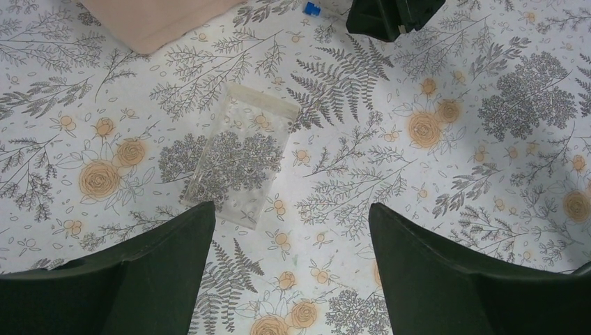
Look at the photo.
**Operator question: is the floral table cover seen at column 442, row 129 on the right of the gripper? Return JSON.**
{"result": true}

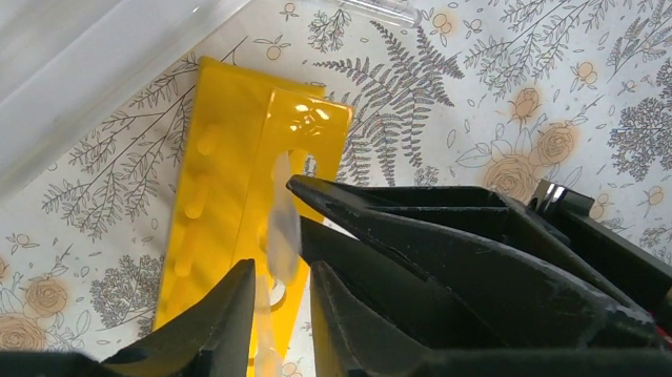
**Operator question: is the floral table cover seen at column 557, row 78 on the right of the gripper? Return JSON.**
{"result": true}

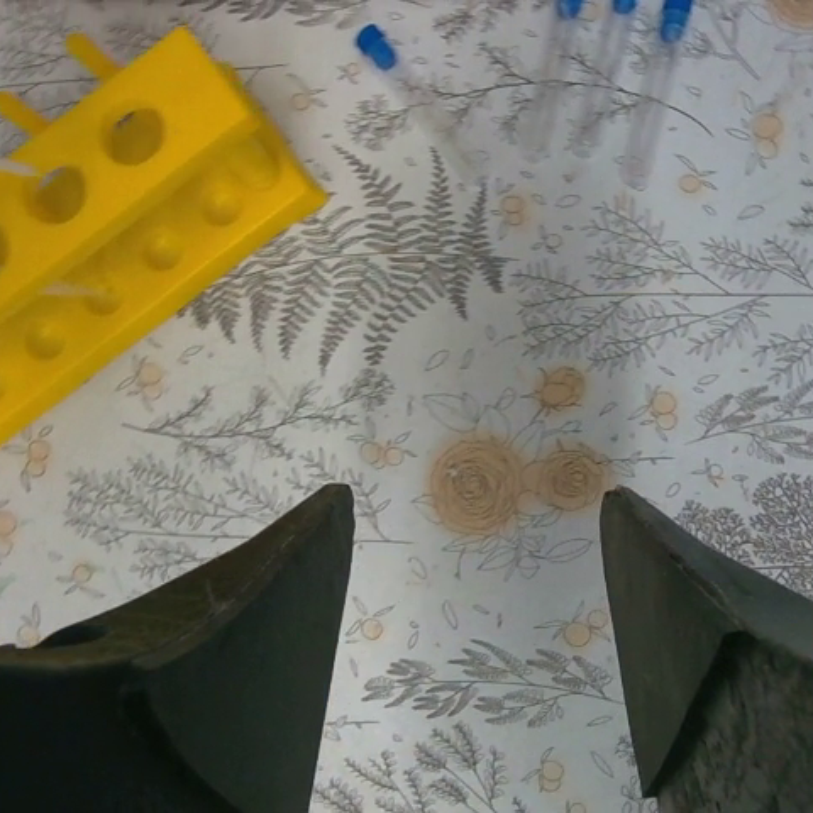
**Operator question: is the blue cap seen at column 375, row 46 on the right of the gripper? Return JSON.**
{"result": false}

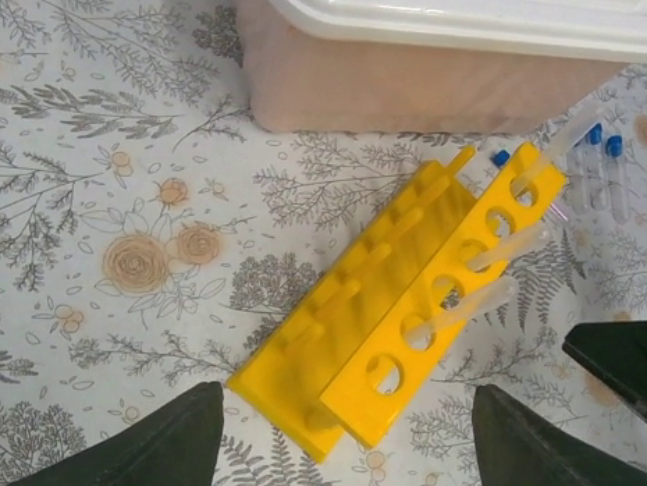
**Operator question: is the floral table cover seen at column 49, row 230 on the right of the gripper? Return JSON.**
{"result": false}

